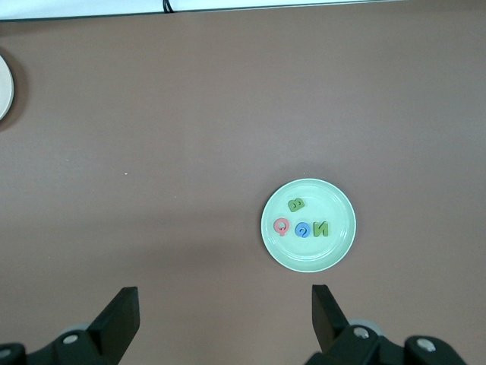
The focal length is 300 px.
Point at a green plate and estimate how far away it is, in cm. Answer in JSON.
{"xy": [307, 217], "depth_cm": 62.9}
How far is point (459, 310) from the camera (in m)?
0.635
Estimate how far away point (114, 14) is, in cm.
62.8
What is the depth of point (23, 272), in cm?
65.5
